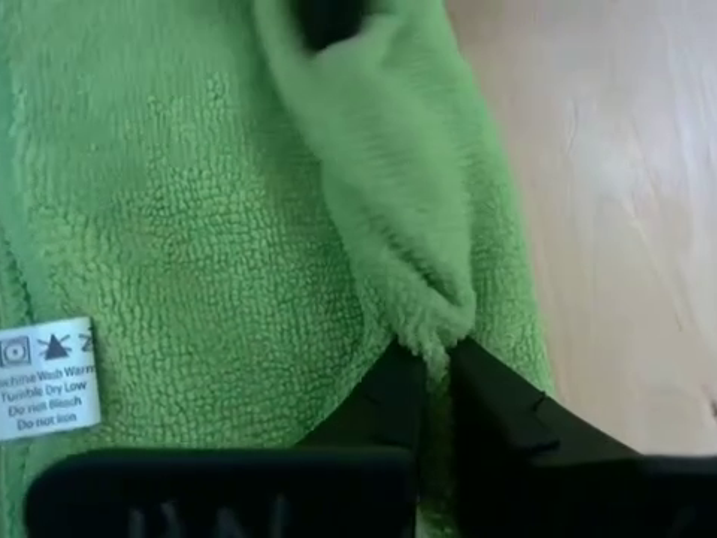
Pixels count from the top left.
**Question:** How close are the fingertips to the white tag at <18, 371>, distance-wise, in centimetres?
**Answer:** That's about 9.2 centimetres.

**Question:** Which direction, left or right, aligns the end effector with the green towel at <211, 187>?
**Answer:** The green towel at <211, 187>? left.

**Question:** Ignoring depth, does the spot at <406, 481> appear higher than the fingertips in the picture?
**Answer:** No.

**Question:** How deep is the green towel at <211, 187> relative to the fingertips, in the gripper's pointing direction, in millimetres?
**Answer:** 23 millimetres or so.

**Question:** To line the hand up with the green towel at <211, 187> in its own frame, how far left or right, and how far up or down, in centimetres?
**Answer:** Move the gripper 5.4 centimetres left and 3.5 centimetres up.

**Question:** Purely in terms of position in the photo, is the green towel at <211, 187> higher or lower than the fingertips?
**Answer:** In the photo, the green towel at <211, 187> appears higher than the fingertips.

